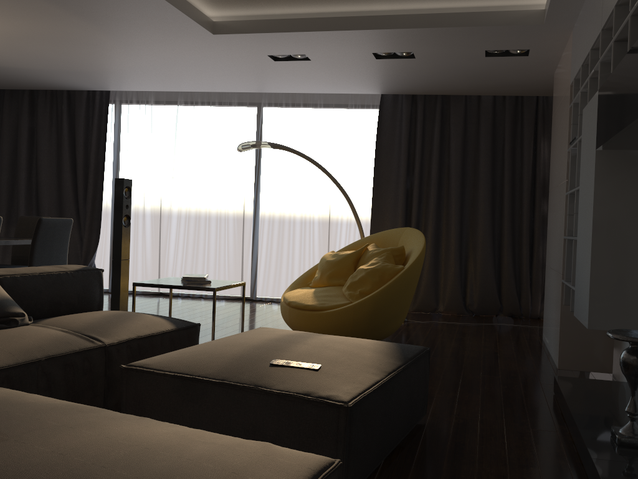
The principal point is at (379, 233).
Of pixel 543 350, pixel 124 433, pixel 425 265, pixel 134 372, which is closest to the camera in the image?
pixel 124 433

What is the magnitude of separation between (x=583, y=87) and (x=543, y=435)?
82.9 inches

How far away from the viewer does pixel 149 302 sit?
6472mm

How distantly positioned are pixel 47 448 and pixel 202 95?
20.5 ft

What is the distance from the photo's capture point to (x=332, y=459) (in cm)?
144

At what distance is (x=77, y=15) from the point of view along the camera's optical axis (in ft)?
13.6

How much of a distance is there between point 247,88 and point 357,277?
9.94 feet

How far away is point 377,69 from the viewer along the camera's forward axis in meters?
5.25

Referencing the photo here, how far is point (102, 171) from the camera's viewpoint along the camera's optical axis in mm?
6963

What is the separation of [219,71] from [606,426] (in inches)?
186

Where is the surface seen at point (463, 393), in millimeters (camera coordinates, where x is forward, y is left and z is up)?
(3354, -516, -977)

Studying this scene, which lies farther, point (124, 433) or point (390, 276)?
point (390, 276)

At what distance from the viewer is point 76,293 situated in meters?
3.34

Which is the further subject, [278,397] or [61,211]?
[61,211]

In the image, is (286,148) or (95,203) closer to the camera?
(286,148)

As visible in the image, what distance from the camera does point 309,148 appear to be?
682 centimetres

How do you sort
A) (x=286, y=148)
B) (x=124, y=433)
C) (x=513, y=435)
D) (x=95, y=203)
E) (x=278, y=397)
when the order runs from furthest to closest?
(x=95, y=203), (x=286, y=148), (x=513, y=435), (x=278, y=397), (x=124, y=433)

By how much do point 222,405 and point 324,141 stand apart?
5065 millimetres

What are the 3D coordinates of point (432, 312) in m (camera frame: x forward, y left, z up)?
(6.47, -0.62, -0.92)

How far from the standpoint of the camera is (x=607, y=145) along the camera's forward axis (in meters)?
2.75

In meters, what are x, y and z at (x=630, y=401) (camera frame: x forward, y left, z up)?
(2.37, -1.08, -0.72)

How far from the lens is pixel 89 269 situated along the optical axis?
350 centimetres

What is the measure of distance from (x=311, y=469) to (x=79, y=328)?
1949mm
